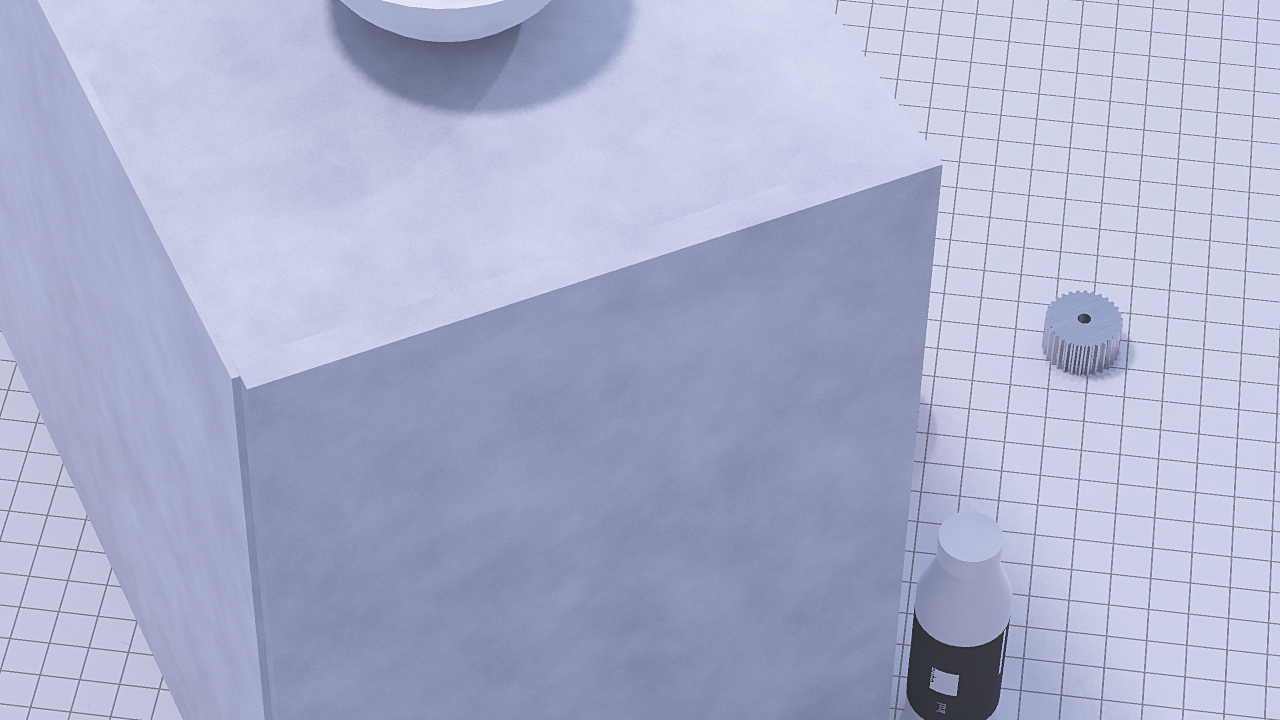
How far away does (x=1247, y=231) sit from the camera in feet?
7.059

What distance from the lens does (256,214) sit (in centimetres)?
161.1

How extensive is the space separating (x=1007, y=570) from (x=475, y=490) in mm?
426

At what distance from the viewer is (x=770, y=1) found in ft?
5.568

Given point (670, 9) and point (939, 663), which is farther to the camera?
point (939, 663)

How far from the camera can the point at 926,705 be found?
1905mm

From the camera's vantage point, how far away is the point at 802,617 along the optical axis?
1.823 meters

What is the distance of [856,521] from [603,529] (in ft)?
0.445

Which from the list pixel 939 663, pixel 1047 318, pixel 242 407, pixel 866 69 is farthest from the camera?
pixel 1047 318

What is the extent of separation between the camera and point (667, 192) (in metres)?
1.622

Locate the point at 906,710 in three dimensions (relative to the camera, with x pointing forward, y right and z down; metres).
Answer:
(1.930, 0.128, 0.169)

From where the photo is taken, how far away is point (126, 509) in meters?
1.890

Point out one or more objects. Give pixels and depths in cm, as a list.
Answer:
- bottle (960, 624): 185.2 cm

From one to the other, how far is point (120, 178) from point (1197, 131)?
76.5cm

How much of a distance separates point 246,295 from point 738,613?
12.84 inches

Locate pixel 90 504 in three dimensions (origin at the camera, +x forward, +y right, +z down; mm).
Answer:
(1991, -273, 72)

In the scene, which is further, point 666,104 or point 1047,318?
point 1047,318

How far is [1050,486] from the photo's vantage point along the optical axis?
2031mm
